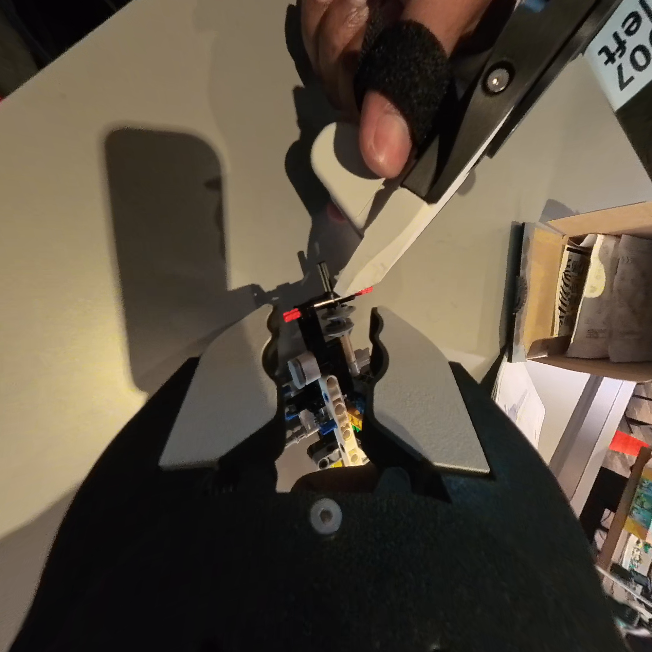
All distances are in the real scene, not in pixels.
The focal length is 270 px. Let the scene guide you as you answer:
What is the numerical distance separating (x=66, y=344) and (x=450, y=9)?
19.0cm

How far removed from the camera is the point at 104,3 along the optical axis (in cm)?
21.5

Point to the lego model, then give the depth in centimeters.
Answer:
[328,384], 13.6 centimeters

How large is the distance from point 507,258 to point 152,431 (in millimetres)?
311

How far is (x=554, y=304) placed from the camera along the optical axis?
1.041ft

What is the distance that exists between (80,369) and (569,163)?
1.510 feet

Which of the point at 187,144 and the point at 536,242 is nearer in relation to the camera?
the point at 187,144

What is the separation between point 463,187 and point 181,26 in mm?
207

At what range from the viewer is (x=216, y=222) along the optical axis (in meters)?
0.142

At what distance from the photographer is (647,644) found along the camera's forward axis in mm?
1310

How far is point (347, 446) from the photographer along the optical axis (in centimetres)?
14.3

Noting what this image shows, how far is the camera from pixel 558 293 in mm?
319

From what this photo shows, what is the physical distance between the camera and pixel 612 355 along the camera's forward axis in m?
0.304

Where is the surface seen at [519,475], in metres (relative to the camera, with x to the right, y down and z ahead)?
(0.043, 0.033, 0.061)

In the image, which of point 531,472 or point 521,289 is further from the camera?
point 521,289

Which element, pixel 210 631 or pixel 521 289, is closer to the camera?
pixel 210 631

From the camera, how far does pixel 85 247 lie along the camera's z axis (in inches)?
4.67

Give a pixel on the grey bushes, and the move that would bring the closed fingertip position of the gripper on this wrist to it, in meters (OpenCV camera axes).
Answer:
[339,317], offset (0.007, 0.004, -0.005)

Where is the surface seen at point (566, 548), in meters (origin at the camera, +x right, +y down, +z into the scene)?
(0.044, 0.041, 0.050)
